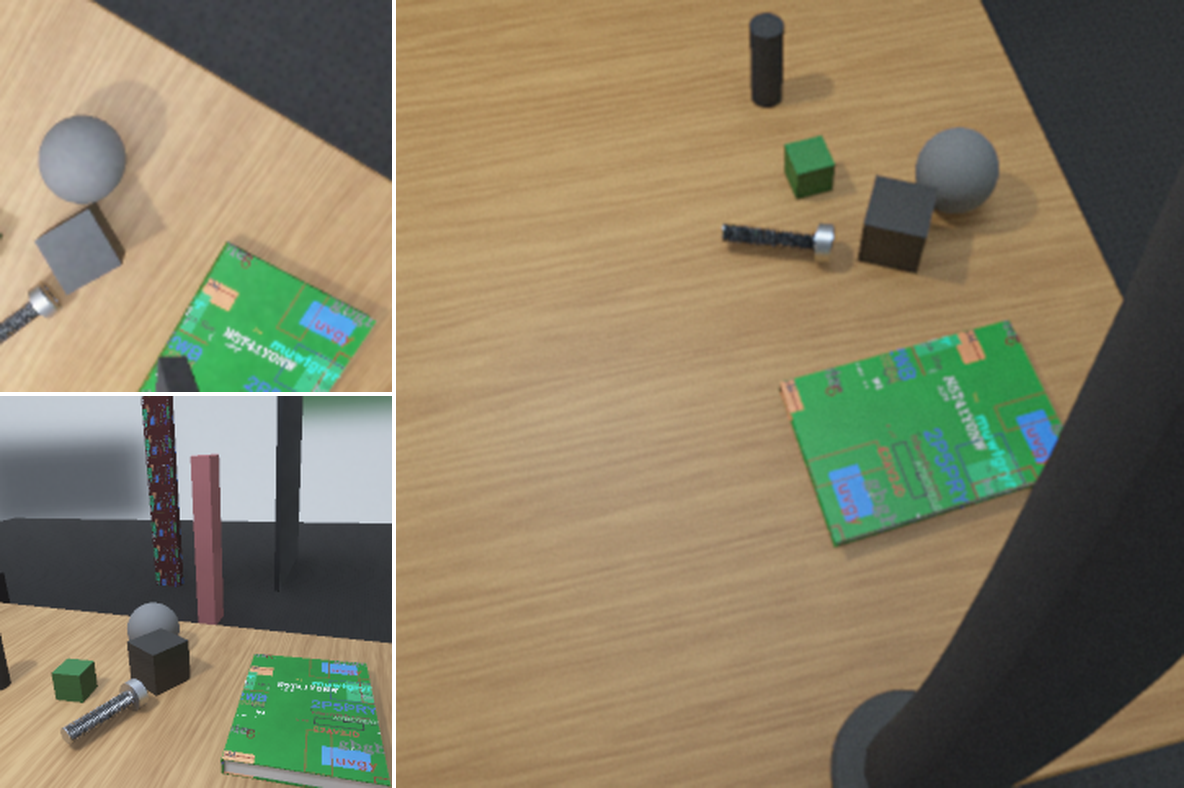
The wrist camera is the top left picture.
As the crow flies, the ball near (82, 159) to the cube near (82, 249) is 71 mm.
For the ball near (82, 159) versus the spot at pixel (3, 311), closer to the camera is the ball near (82, 159).
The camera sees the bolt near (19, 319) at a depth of 454 mm.
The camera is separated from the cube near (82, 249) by 423 mm.
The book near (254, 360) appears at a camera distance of 475 mm.
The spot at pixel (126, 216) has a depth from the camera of 471 mm.
